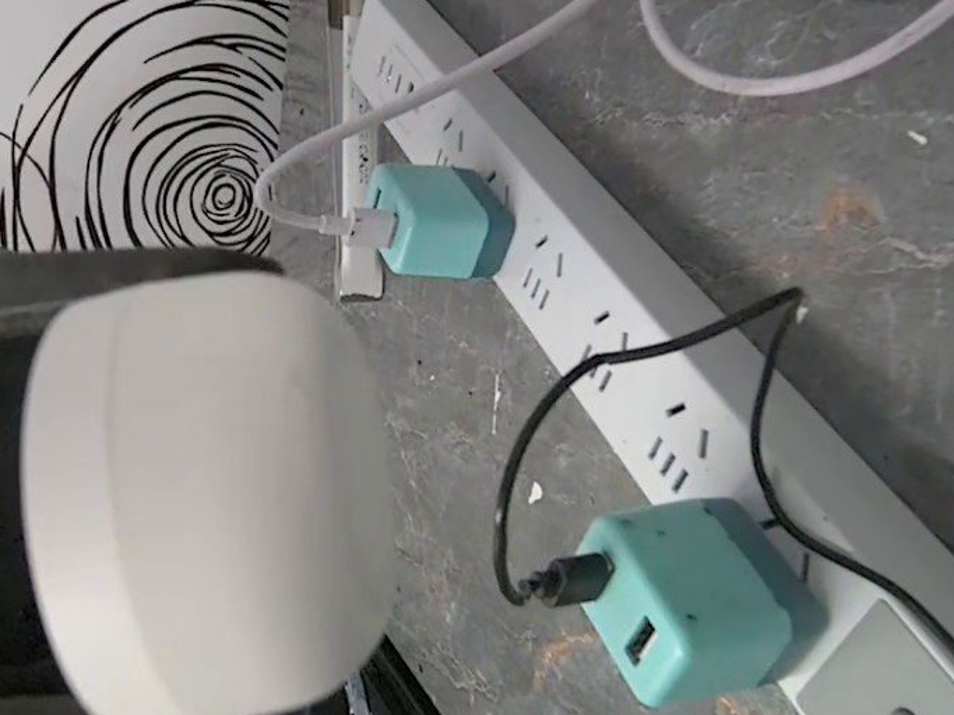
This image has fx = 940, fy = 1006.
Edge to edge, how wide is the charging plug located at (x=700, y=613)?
54 mm

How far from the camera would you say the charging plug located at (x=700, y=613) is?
242 mm

